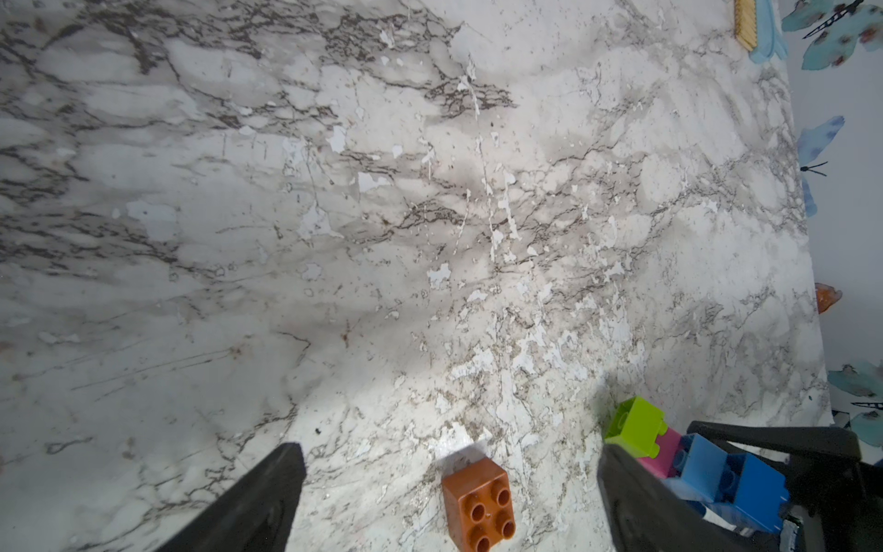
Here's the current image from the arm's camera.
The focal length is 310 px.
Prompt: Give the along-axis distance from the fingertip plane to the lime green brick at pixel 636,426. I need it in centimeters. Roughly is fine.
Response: 7 centimeters

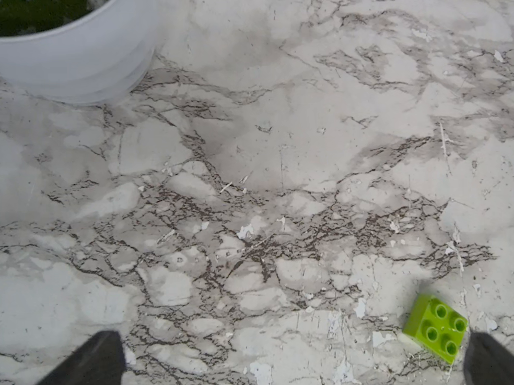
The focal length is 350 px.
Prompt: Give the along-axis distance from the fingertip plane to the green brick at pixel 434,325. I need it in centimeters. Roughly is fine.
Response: 11 centimeters

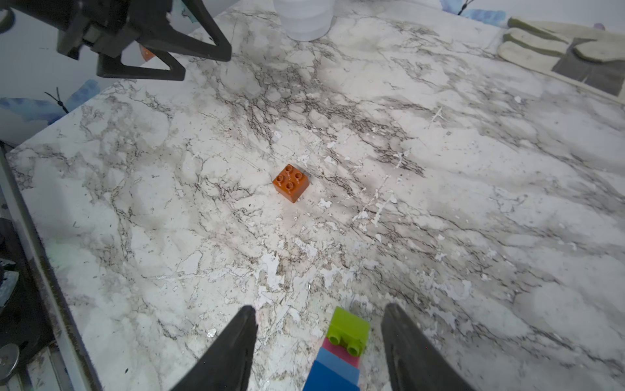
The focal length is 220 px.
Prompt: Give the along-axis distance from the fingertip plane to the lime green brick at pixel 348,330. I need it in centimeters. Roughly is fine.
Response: 5 centimeters

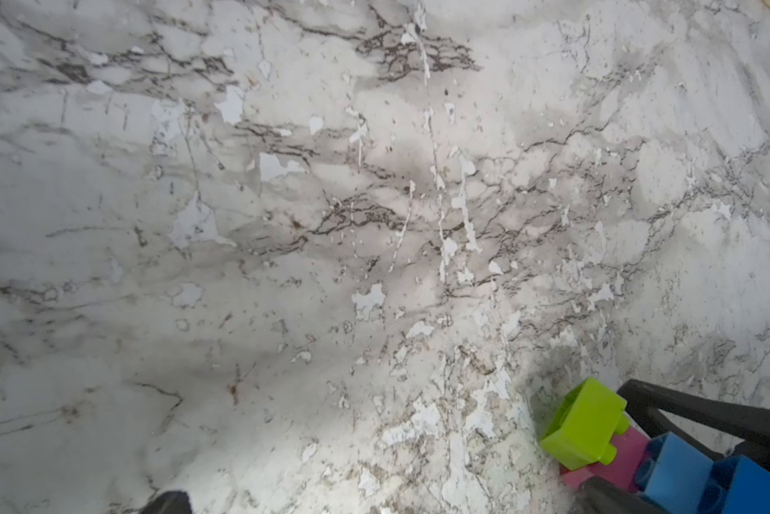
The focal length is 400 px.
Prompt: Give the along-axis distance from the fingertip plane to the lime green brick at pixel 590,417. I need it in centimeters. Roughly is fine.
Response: 8 centimeters

